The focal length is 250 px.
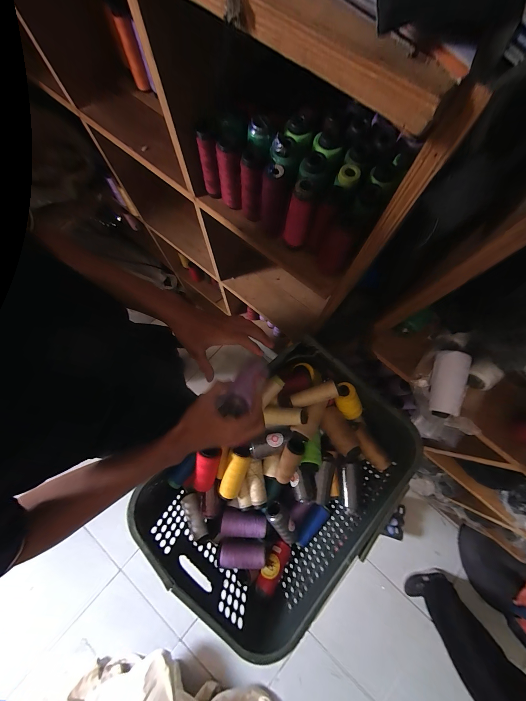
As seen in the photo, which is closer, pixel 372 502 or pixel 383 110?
pixel 383 110

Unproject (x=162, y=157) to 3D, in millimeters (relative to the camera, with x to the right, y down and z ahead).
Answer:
(-200, -384, 502)

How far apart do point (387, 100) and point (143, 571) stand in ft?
5.730

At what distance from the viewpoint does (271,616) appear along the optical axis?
0.523 m

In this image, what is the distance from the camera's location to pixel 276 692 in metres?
1.051

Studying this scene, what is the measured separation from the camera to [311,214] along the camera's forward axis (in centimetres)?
37.3

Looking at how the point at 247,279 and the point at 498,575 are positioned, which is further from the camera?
the point at 498,575

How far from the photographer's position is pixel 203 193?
18.80 inches

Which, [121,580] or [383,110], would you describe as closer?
[383,110]

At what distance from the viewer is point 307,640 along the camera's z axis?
3.648ft

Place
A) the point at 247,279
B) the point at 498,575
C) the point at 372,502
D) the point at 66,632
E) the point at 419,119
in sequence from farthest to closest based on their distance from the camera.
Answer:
the point at 66,632 > the point at 498,575 > the point at 247,279 > the point at 372,502 > the point at 419,119

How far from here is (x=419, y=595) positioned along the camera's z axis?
1.135 m

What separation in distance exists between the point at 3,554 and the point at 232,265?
85.67 inches

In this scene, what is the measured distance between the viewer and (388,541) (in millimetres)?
1240

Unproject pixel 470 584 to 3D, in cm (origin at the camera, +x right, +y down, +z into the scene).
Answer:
(92.4, 104.4, 112.6)

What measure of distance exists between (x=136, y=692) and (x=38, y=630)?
1.804 ft

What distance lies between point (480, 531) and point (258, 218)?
149.1 cm

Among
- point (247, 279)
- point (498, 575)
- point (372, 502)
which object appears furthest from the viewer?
point (498, 575)

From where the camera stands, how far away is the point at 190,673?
1.038 meters

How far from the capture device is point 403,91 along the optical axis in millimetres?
176

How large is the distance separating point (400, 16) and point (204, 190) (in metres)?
0.395

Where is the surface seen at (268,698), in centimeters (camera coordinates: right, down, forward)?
(2.3, 143.0, 103.7)

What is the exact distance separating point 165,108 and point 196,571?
81.0 centimetres
